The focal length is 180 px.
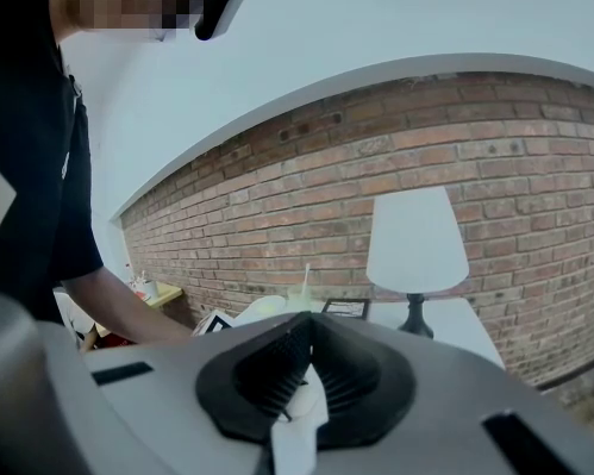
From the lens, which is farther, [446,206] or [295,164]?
[295,164]

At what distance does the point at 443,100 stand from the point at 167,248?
1634mm

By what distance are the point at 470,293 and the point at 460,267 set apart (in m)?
0.344

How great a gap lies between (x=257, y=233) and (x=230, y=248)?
192mm

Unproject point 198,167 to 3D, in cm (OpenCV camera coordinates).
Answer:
(-49.6, -33.7, 81.2)

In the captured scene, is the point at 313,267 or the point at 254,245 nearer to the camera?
the point at 313,267

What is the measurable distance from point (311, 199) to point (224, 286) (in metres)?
0.668

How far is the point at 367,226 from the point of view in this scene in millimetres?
521

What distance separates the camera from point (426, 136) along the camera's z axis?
375 mm

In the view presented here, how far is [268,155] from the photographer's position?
0.617m

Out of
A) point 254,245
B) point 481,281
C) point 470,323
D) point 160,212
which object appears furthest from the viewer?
point 160,212

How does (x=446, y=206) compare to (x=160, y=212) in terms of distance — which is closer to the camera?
(x=446, y=206)

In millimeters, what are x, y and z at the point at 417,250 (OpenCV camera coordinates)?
(196, 24, 255)

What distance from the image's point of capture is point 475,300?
0.399 meters

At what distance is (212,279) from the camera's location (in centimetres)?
96.1

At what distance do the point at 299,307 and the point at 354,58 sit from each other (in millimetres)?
736

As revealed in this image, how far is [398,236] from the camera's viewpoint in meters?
0.281

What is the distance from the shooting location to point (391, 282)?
0.950 feet

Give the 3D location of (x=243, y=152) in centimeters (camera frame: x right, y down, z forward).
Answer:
(-21.9, -33.0, 66.6)

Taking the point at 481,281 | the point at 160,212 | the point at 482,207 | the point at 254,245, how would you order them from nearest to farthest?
the point at 482,207
the point at 481,281
the point at 254,245
the point at 160,212

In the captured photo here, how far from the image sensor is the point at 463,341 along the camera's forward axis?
0.914 feet

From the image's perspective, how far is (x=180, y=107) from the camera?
59.7cm

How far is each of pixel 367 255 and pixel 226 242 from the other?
2.033ft
